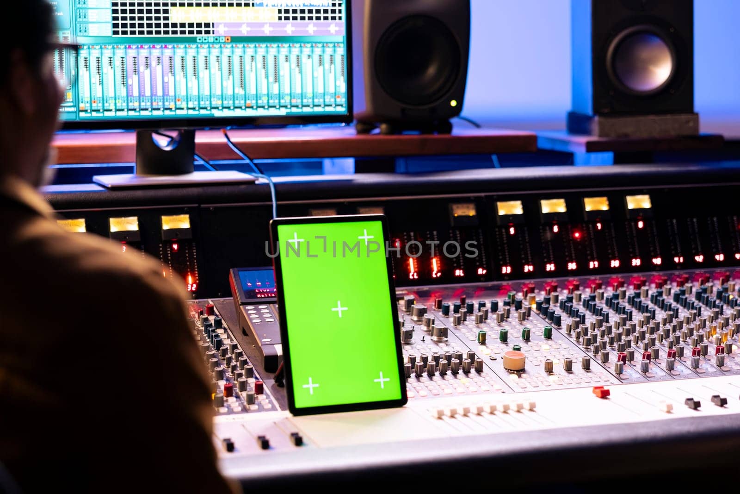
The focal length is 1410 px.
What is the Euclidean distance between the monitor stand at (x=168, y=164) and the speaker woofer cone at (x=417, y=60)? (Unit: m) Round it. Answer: About 0.5 m
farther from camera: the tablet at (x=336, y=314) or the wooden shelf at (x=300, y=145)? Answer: The wooden shelf
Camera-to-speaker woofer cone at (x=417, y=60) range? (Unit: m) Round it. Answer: About 2.4 m
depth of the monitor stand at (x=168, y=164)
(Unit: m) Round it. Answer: About 2.3 m
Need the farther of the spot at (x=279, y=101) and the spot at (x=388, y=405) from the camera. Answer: The spot at (x=279, y=101)
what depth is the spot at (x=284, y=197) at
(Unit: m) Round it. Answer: About 2.2 m
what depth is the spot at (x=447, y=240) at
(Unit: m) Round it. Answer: About 2.3 m
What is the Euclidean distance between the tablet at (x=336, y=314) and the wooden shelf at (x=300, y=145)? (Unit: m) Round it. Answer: About 0.5 m
